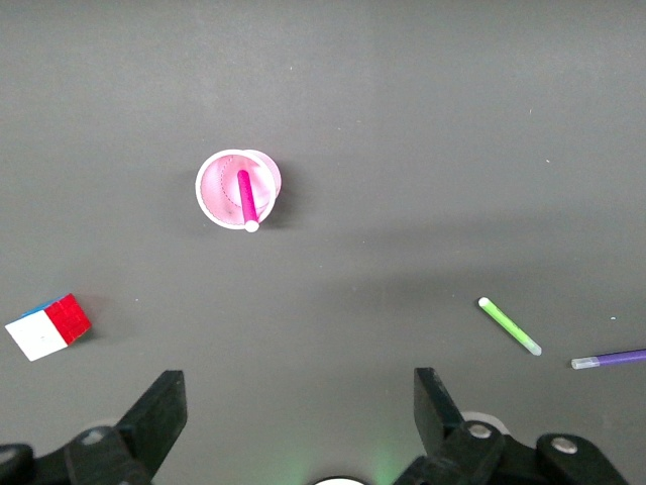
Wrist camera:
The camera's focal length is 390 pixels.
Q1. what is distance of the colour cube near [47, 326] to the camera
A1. ~52.4 cm.

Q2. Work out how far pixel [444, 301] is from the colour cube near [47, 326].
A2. ~55.7 cm.

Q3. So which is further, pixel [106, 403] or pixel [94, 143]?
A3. Pixel [106, 403].

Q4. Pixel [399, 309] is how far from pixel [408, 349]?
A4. ~6.9 cm.

